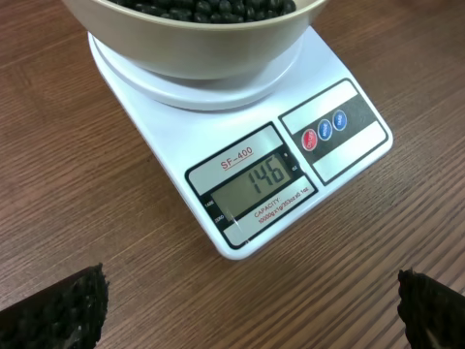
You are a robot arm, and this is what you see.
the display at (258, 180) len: 51 millimeters
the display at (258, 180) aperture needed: 20 millimeters
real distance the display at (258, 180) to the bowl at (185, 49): 90 millimeters
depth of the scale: 205 millimeters
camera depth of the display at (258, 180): 198 millimeters
